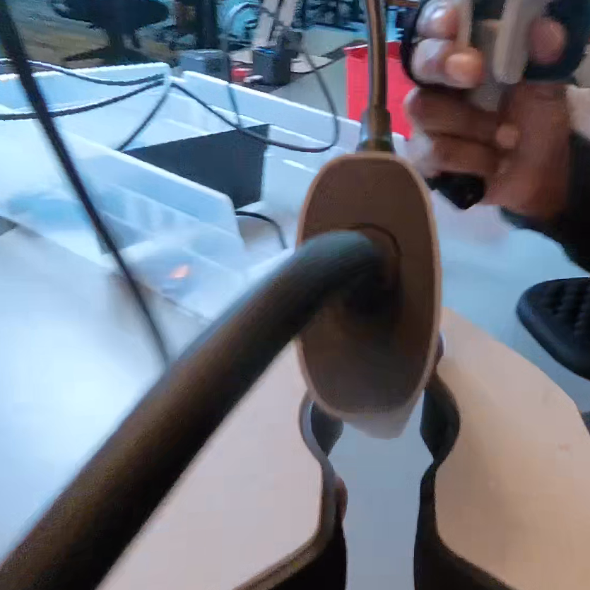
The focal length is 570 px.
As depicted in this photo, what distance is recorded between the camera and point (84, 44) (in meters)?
4.595

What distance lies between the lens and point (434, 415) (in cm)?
9.5

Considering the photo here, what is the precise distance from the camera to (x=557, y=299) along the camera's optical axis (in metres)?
0.439

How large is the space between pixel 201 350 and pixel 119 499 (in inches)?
0.56

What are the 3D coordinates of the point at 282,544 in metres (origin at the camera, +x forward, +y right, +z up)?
(0.070, -0.001, -0.032)

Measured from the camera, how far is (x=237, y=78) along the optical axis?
3.531ft

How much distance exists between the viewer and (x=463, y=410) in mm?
90

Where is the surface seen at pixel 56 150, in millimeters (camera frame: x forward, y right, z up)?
(305, -110, 66)

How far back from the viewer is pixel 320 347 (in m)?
0.079

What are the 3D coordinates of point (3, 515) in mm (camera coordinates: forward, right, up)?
(269, -128, -101)

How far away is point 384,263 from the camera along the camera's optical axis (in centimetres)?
7.3

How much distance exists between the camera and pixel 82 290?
440 millimetres

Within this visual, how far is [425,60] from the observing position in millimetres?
272
